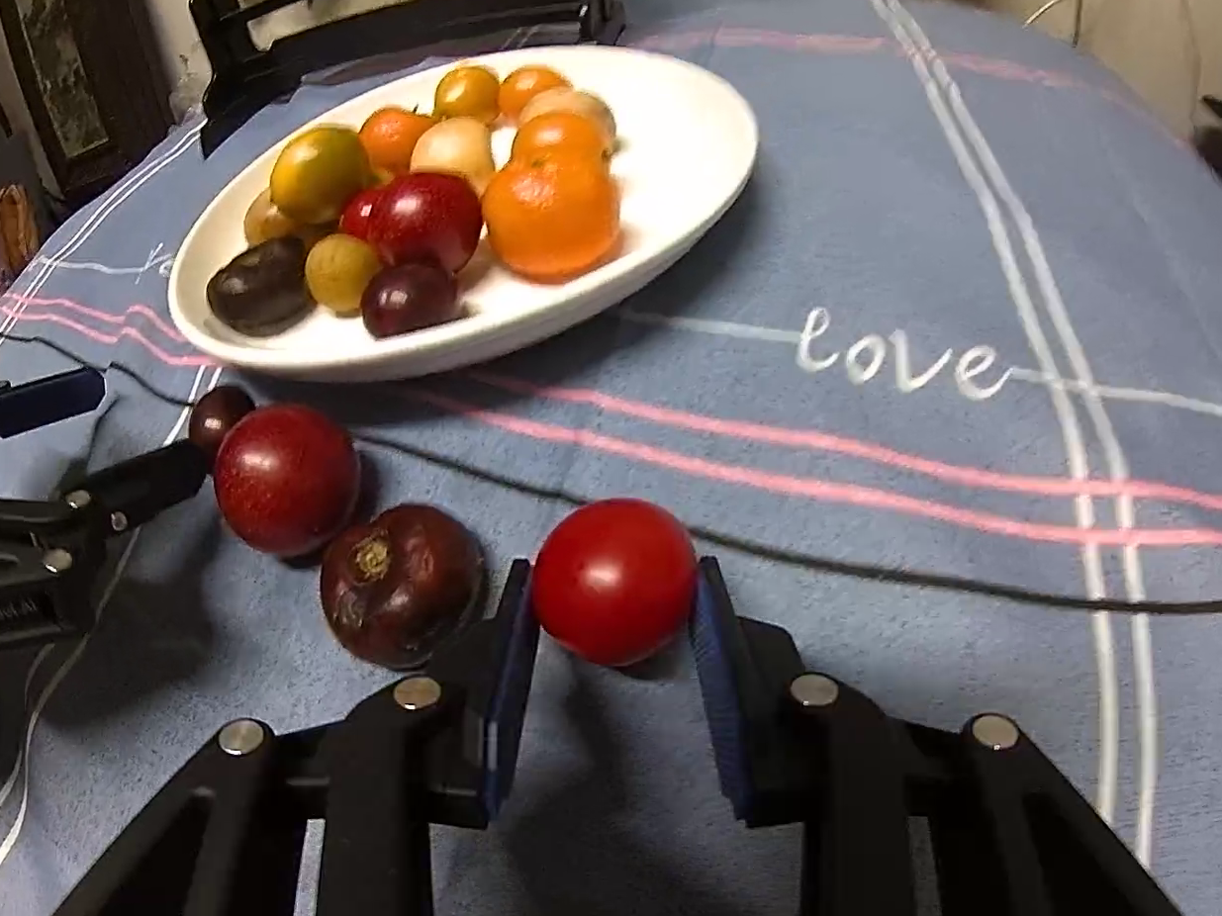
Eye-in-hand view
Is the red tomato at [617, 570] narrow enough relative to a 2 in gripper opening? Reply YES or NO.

YES

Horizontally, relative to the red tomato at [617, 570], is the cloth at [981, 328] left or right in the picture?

right

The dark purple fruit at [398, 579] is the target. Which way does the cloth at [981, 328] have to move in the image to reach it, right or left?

left

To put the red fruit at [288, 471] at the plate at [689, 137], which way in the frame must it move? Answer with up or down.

up

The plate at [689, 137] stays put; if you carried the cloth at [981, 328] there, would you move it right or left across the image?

left

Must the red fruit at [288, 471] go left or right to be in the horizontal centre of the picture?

right

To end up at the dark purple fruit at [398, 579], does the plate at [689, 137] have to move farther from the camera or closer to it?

closer

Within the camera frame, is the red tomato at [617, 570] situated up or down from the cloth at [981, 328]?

down

